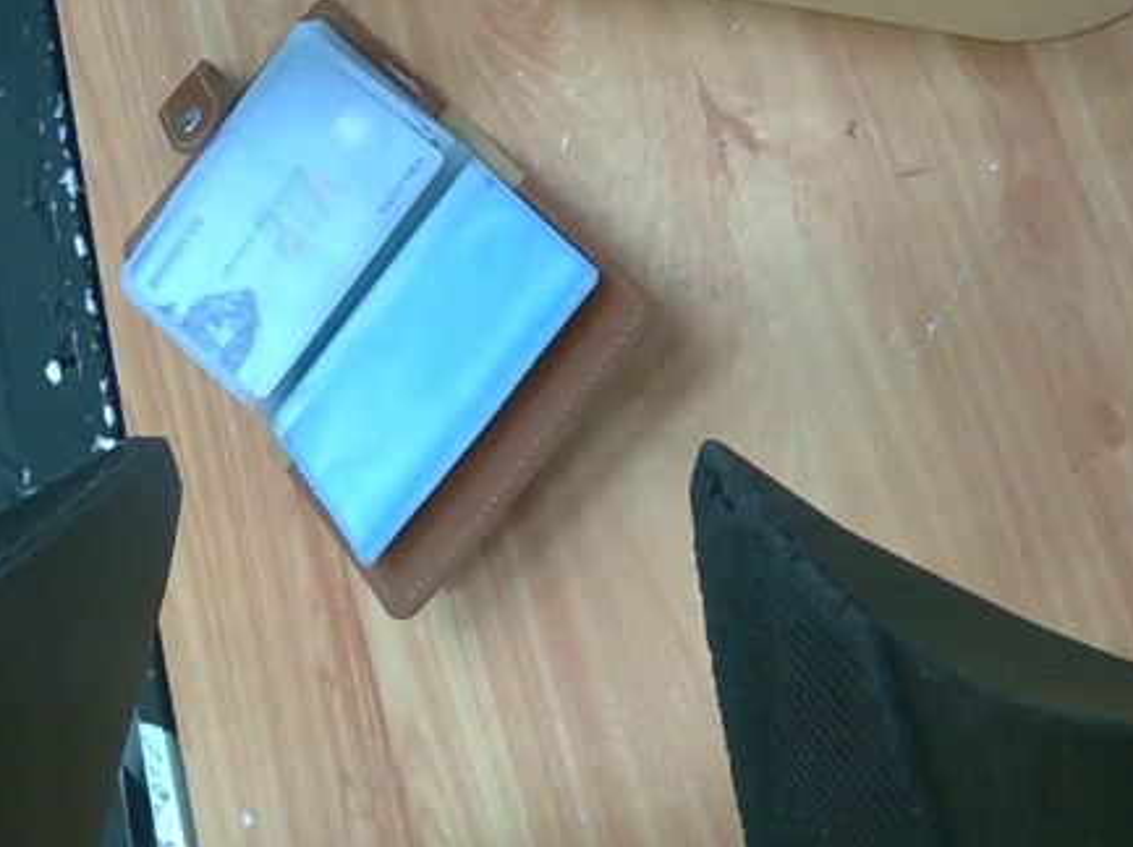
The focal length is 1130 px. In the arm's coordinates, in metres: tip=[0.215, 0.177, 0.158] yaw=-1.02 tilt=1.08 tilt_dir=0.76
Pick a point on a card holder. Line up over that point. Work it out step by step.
Card holder: pixel (464, 508)
Spot straight below the gripper: (660, 492)
Offset right in the image ≈ -0.043 m
Offset up in the image ≈ -0.004 m
Image right, in the arm's axes = (cos(yaw), sin(yaw)) = (cos(-1.02), sin(-1.02)) = (0.523, -0.852)
Image up, in the arm's axes = (-sin(yaw), cos(yaw)) = (0.852, 0.523)
Move = offset right × image right + offset up × image up = -0.043 × (0.523, -0.852) + (-0.004) × (0.852, 0.523) = (-0.026, 0.035) m
Goal = tip + move = (0.215, 0.177) + (-0.026, 0.035) = (0.189, 0.212) m
Length of the move = √((-0.026)² + 0.035²) = 0.044 m
Lined up before moving (within 0.02 m)? 0.044 ≥ 0.02, so no
